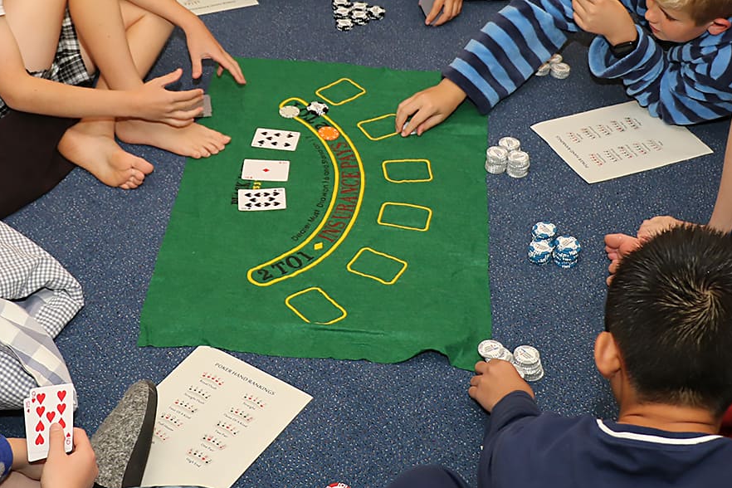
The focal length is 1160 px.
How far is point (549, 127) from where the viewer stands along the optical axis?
276 centimetres

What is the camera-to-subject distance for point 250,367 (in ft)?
7.10

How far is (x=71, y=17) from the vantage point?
8.23ft

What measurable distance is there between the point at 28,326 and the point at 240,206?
22.5 inches

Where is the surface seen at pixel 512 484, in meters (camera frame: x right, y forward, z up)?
(0.17, 1.35, -0.27)

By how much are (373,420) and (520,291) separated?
1.45ft

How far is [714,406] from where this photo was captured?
142 cm

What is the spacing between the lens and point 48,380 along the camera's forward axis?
2.05 meters

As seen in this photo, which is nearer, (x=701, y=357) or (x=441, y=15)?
(x=701, y=357)

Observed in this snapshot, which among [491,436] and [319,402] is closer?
[491,436]

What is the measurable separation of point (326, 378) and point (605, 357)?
0.79 metres

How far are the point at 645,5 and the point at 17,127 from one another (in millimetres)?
1422

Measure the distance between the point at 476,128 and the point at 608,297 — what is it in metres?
1.34

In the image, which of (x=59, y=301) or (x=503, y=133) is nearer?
(x=59, y=301)

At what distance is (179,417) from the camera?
2058 mm

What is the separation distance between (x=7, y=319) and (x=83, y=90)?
1.91 ft

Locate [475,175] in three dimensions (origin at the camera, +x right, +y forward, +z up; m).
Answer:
(0.24, 2.62, 0.15)

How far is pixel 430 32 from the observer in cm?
308

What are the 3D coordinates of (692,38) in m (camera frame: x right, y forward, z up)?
(0.72, 2.58, 0.46)

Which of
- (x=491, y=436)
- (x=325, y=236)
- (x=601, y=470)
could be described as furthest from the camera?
(x=325, y=236)

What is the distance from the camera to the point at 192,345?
221 centimetres

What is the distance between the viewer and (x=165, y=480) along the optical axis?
196 cm

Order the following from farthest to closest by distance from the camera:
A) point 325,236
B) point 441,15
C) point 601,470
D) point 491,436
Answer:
point 441,15
point 325,236
point 491,436
point 601,470
